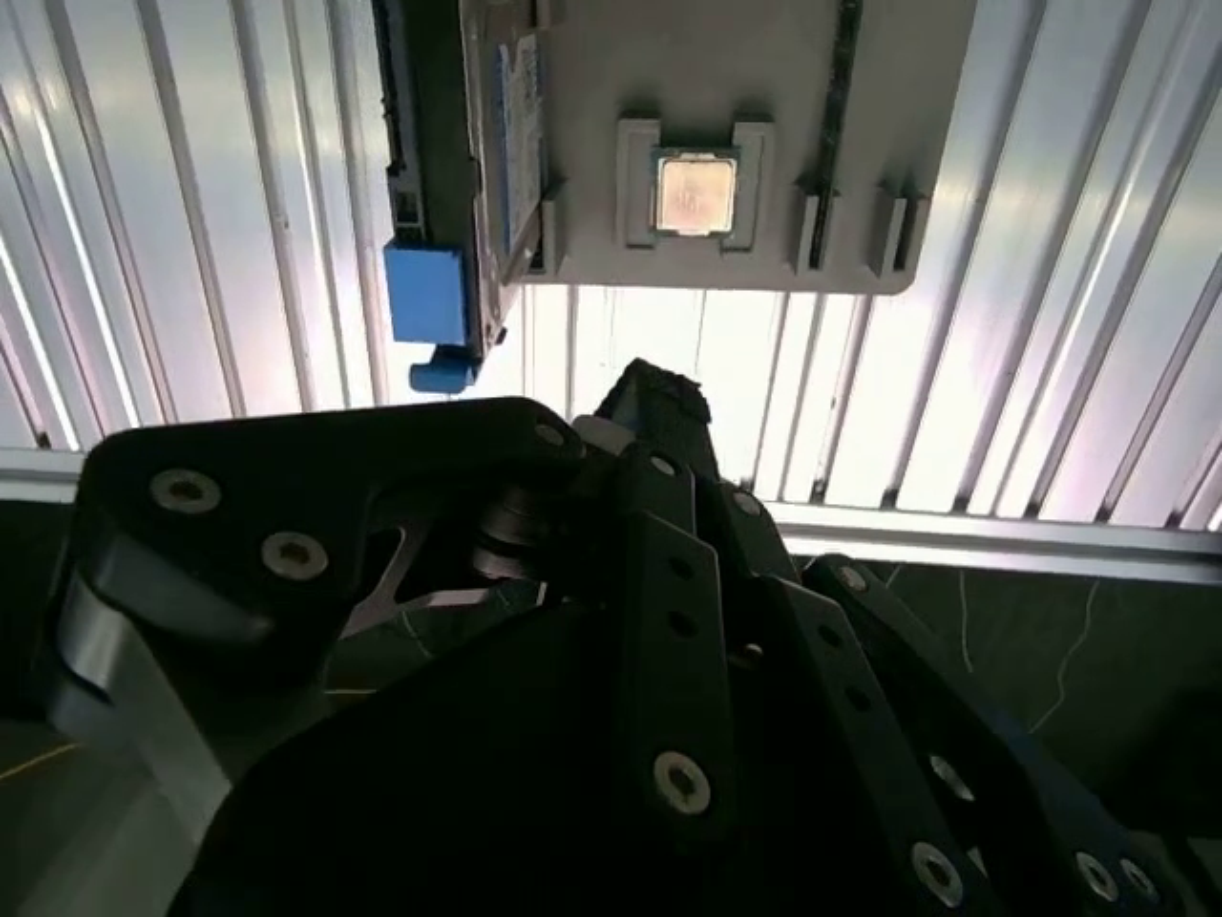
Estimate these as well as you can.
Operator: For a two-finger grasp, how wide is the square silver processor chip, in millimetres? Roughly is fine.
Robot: Approx. 32 millimetres
